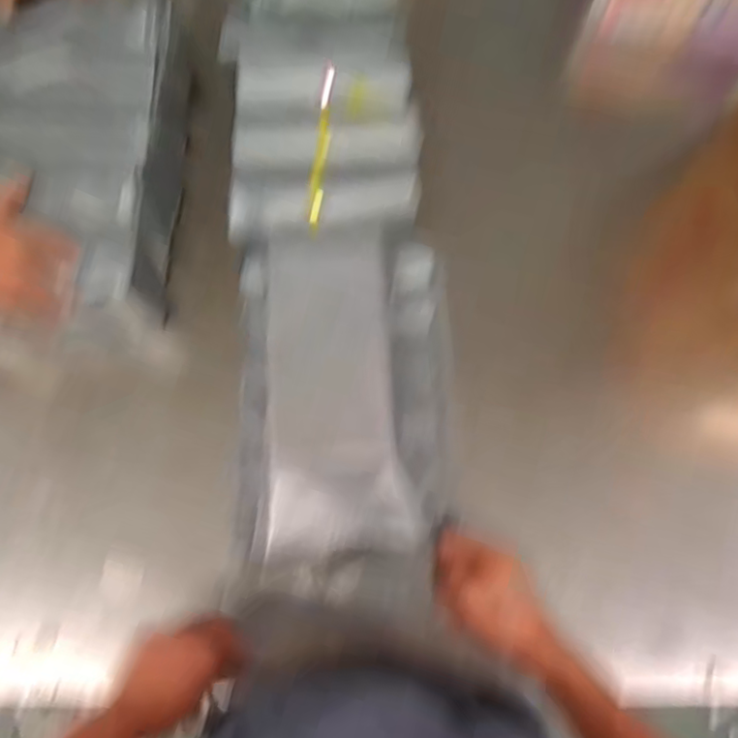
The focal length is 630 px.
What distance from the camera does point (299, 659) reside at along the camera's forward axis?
59.5 centimetres

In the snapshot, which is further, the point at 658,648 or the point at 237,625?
the point at 658,648

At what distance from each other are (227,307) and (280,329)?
0.957 feet

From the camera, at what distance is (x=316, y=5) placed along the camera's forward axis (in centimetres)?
95.9

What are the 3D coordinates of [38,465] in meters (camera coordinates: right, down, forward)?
(-0.399, 0.116, 0.758)

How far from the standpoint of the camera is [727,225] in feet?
3.390

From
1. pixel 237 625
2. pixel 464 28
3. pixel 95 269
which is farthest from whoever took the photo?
pixel 464 28

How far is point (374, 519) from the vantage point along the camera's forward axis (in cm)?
66.0

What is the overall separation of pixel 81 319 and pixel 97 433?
14.9 cm

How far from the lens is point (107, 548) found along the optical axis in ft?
2.361

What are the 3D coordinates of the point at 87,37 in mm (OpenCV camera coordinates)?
(-339, -399, 758)

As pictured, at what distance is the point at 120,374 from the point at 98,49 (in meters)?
0.388

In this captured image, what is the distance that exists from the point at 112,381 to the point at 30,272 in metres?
0.165

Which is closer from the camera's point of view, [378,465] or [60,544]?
[378,465]

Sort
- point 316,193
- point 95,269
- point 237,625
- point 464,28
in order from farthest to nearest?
point 464,28 > point 316,193 > point 95,269 > point 237,625

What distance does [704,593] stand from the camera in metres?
0.728

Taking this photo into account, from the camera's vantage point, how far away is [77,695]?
2.196ft

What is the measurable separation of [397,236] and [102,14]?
1.501 feet

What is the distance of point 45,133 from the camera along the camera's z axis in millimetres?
714

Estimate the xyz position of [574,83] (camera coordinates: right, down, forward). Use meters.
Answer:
(0.342, -0.474, 1.046)

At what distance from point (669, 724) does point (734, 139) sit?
1277 mm

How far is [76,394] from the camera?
30.11 inches

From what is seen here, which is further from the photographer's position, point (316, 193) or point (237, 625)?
point (316, 193)
